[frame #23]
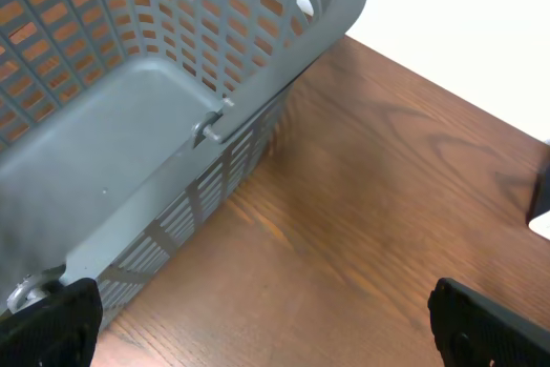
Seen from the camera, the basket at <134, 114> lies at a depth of 445 mm.
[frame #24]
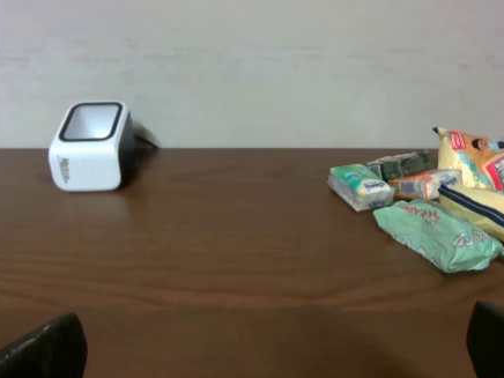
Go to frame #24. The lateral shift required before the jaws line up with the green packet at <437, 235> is 158 mm right.
